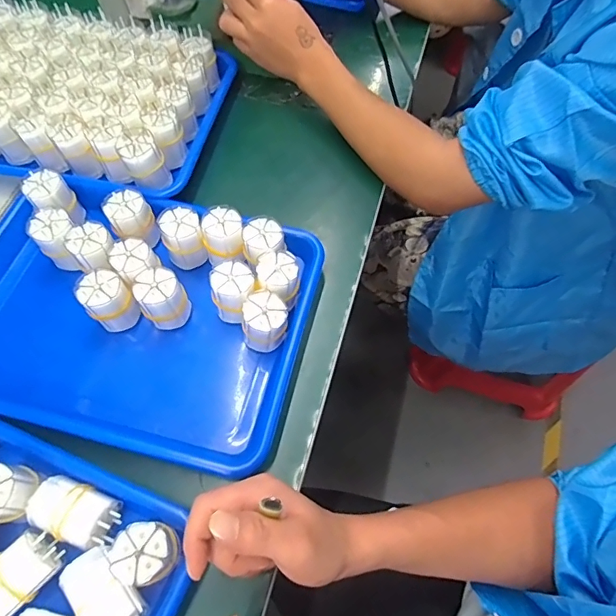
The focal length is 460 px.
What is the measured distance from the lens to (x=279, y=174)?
55.2 cm

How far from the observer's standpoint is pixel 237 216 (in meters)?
0.443

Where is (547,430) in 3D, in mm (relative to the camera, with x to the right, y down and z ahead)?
(606, 308, 1133)

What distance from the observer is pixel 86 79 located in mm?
522

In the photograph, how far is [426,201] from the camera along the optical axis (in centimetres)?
50.4

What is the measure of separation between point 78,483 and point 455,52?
1713 millimetres

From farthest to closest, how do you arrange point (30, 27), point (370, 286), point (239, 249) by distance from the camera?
point (370, 286)
point (30, 27)
point (239, 249)

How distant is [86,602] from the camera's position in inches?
13.20

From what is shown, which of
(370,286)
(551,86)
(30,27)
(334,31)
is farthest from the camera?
(370,286)

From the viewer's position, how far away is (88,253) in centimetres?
42.9

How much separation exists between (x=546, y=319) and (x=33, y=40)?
785 millimetres

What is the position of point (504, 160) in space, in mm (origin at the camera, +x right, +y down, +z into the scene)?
(180, -135, 416)

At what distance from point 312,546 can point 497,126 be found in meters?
0.379

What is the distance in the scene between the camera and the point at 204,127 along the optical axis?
541mm

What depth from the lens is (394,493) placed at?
1.103 metres

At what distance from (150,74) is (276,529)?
0.485 m

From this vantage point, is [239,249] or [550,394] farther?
[550,394]

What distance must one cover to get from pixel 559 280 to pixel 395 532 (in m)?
0.450

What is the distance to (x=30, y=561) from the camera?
13.44 inches

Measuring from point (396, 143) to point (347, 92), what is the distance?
0.278ft

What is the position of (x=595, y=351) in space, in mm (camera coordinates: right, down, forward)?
(519, 78, 809)

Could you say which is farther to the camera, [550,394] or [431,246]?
[550,394]

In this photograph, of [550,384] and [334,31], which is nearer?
[334,31]
